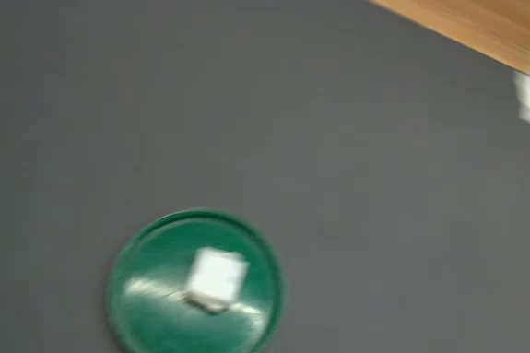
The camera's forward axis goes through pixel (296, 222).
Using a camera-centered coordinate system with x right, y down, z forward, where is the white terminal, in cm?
[-4.2, 2.9, 29.3]
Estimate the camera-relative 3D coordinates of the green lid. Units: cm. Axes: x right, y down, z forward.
[-6.8, 5.8, 27.4]
